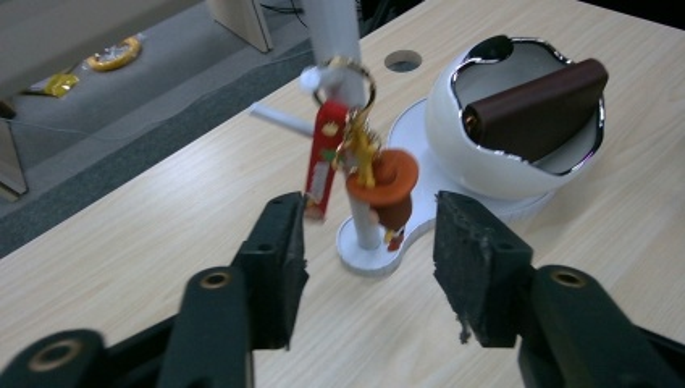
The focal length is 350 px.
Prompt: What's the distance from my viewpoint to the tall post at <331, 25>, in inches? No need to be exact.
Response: approximately 6 in

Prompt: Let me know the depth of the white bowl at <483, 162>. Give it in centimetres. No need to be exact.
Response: approximately 25 cm

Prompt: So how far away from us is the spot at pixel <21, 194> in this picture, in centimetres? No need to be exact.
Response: approximately 138 cm

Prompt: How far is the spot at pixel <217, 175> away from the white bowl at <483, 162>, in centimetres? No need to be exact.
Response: approximately 28 cm

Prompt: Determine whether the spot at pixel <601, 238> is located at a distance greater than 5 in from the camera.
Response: yep

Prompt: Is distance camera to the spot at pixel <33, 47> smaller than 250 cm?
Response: yep

